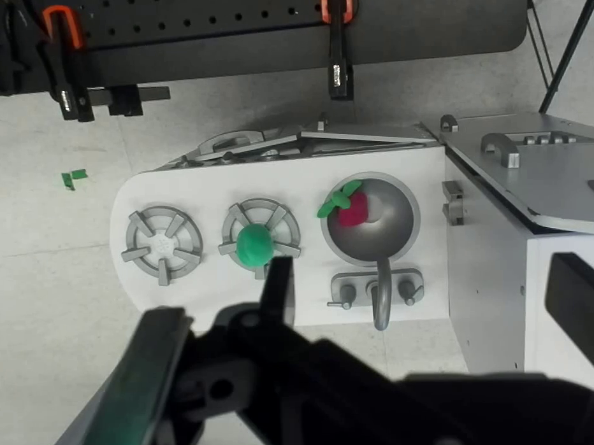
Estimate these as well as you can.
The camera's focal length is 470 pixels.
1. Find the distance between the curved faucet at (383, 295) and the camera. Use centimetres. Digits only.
61.5
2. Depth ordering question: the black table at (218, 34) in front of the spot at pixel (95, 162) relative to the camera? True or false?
True.
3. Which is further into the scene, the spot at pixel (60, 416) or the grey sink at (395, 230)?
spot at pixel (60, 416)
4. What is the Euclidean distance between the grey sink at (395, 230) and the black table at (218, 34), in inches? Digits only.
15.9
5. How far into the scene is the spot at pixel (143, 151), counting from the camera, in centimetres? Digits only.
130.7
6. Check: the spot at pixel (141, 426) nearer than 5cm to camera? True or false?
False.
